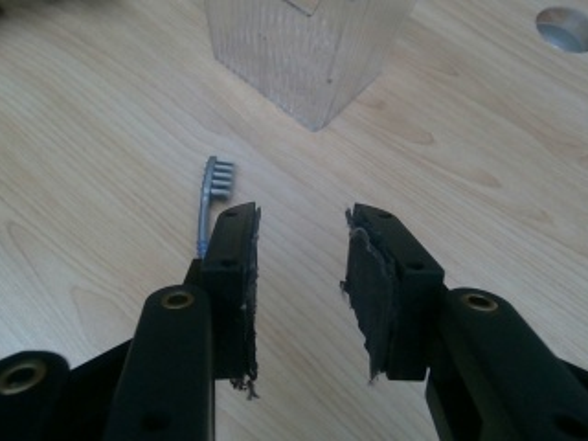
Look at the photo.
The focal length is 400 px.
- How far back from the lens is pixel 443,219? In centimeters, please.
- Approx. 25.3 centimeters.
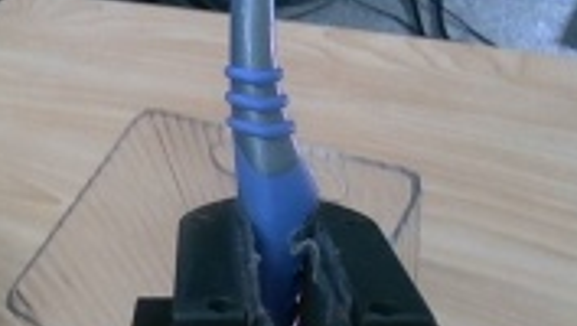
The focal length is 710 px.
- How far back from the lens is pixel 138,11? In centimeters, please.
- Approx. 55.3 centimeters.
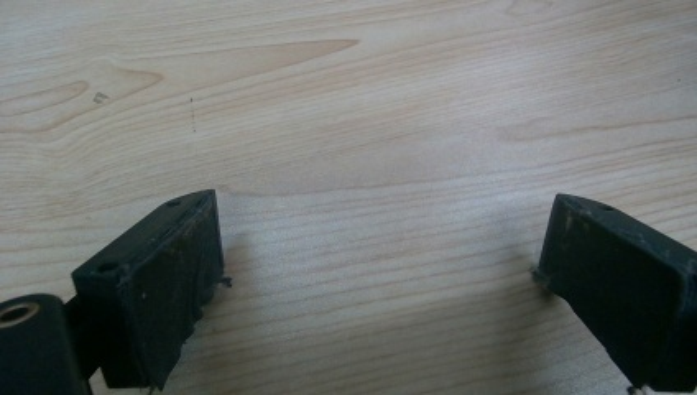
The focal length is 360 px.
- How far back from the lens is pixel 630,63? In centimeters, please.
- Approx. 13.7 centimeters.
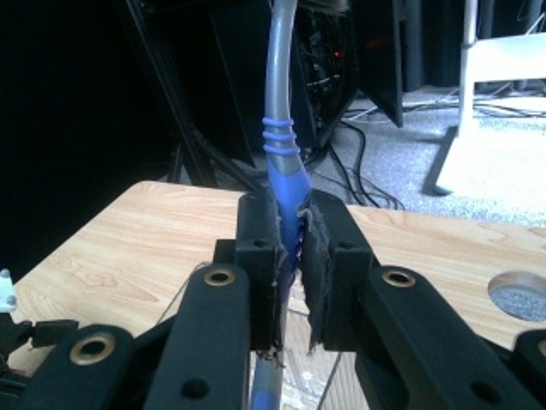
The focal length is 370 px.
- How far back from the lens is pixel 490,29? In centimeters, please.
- Approx. 159.6 centimeters.
